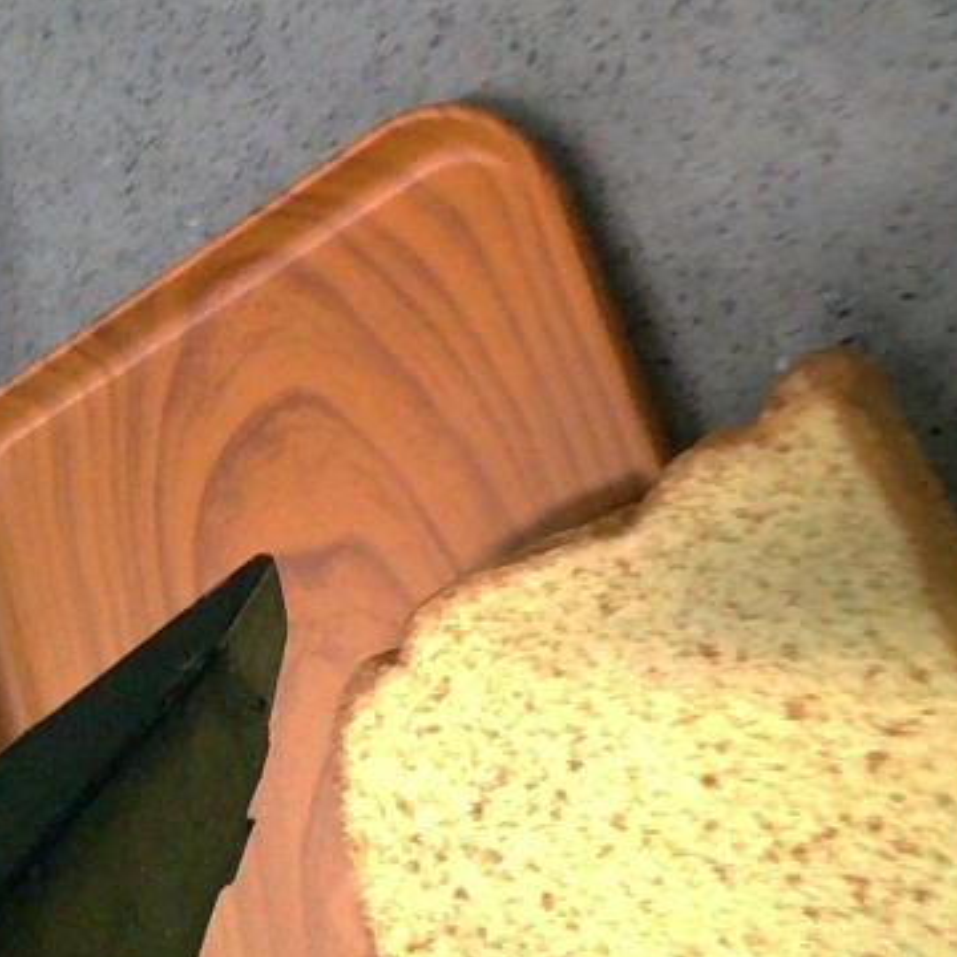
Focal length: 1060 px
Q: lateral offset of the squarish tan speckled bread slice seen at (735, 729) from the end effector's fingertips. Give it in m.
Roughly 0.010 metres right for the squarish tan speckled bread slice seen at (735, 729).

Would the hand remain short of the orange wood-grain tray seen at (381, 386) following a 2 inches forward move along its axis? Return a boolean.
True

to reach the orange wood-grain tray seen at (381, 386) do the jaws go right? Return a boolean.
False

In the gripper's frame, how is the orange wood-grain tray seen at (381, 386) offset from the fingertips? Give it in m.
In the end effector's own frame, reaching the orange wood-grain tray seen at (381, 386) takes a move of 0.057 metres left, 0.051 metres down and 0.115 metres forward.

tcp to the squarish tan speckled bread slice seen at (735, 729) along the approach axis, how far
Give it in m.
Roughly 0.031 metres ahead of the tips.

